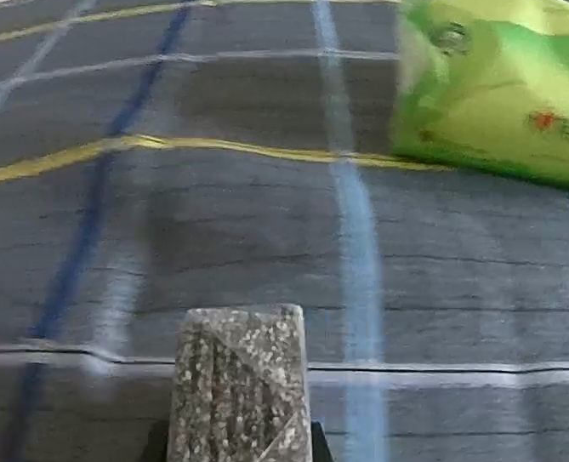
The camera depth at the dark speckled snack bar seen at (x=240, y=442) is 8.9cm.
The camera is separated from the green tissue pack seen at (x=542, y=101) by 18.3cm.
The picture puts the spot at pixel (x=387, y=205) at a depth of 19.9cm.
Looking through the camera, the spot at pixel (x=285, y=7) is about 36.9cm away.
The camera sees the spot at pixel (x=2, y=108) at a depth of 28.6cm.
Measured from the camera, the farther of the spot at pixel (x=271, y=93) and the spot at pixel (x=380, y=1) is the spot at pixel (x=380, y=1).
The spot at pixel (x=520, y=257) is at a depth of 17.8cm.
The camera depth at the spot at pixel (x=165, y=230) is 19.1cm.
